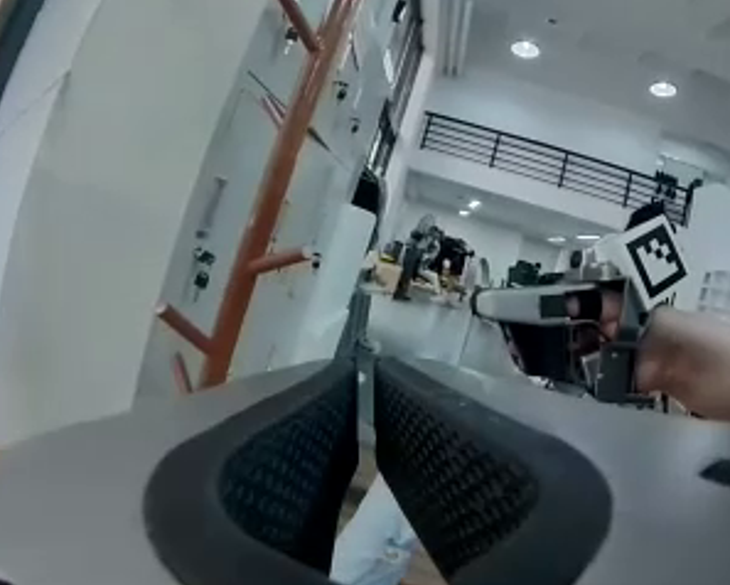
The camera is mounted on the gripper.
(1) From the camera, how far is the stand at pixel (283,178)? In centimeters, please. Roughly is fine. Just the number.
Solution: 44
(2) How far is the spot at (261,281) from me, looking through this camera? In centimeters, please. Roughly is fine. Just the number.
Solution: 94
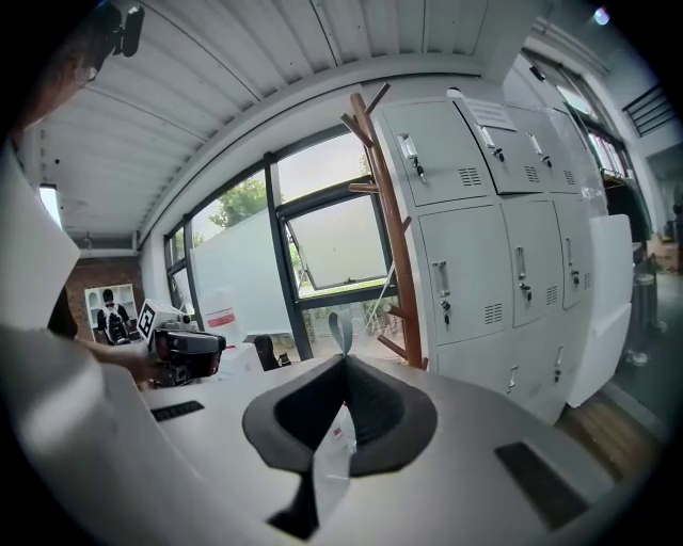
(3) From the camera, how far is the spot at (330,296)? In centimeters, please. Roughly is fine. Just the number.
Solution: 137
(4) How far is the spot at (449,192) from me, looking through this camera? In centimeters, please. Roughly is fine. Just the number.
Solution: 42
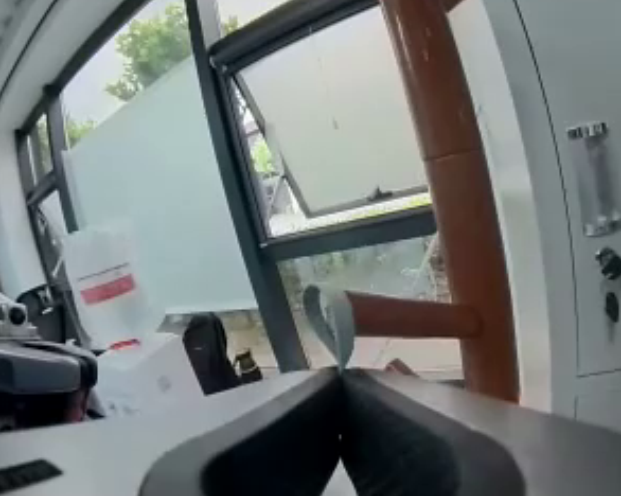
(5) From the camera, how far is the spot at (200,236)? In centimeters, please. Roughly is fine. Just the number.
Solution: 157
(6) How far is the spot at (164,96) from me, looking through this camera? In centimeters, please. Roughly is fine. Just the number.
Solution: 148
